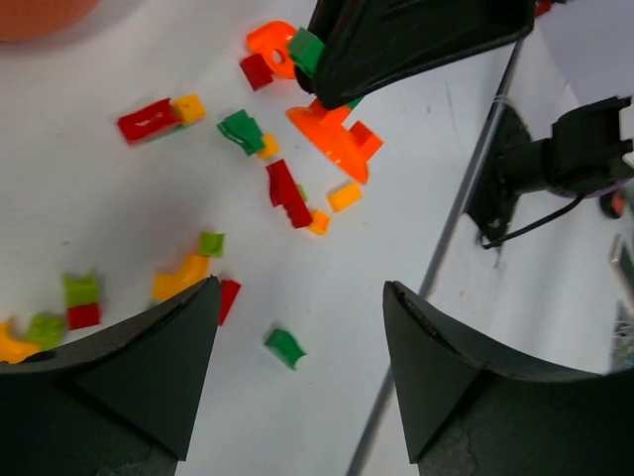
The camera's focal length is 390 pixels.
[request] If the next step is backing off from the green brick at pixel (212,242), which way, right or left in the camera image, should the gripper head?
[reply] Right.
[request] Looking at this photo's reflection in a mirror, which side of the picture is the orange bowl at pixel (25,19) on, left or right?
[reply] Right.
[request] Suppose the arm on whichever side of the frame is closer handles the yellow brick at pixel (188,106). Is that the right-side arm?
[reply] No.
